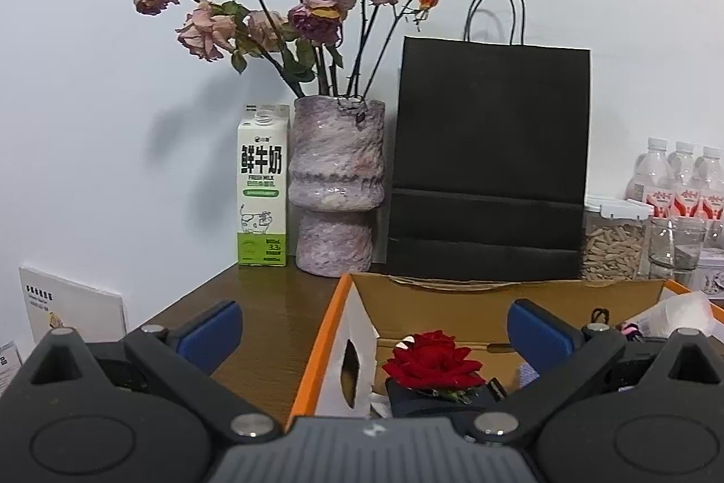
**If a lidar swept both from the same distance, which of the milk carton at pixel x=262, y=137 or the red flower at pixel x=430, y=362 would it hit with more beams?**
the milk carton

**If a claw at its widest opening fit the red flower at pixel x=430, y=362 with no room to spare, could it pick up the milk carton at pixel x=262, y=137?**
no

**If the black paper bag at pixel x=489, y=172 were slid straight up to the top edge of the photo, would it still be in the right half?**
yes

